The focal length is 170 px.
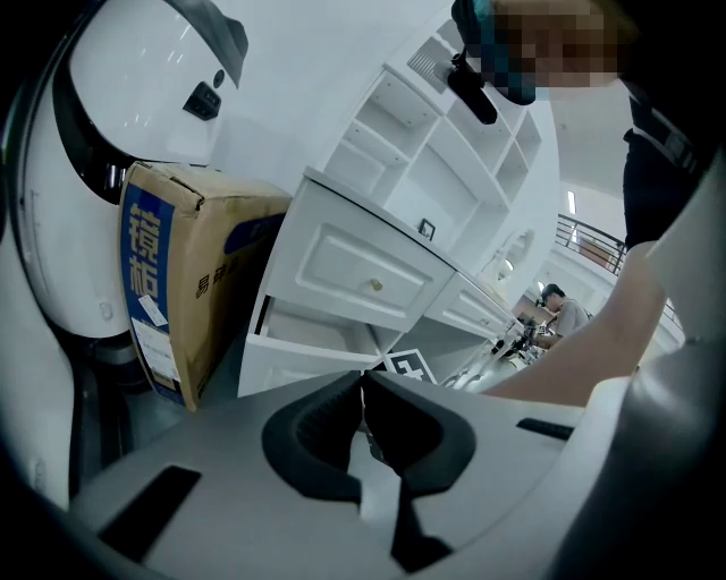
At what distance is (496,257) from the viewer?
4.580ft

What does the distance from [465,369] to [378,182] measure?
203.0cm

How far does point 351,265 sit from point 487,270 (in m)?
1.669

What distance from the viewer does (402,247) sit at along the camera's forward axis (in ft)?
1.100

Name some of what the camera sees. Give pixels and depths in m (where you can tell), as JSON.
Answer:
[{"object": "cabinet", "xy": [363, 273], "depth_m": 0.341}, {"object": "cardboard box", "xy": [183, 284]}]

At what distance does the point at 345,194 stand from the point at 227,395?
2.538 ft

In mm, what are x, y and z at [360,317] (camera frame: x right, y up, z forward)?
(-8, -71, 395)

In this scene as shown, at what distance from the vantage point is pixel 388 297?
1.287ft

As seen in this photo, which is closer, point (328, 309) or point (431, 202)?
point (328, 309)

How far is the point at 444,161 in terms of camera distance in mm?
826

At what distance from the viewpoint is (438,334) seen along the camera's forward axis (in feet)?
3.407

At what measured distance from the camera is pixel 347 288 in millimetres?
348

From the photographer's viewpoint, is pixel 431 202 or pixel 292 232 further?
pixel 431 202

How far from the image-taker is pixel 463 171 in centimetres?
80.4

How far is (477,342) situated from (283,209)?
1.084m

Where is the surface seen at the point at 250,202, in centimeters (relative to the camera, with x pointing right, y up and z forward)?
(-22.0, 16.6, 27.6)

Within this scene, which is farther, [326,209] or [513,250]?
[513,250]

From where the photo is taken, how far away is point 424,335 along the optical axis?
44.50 inches
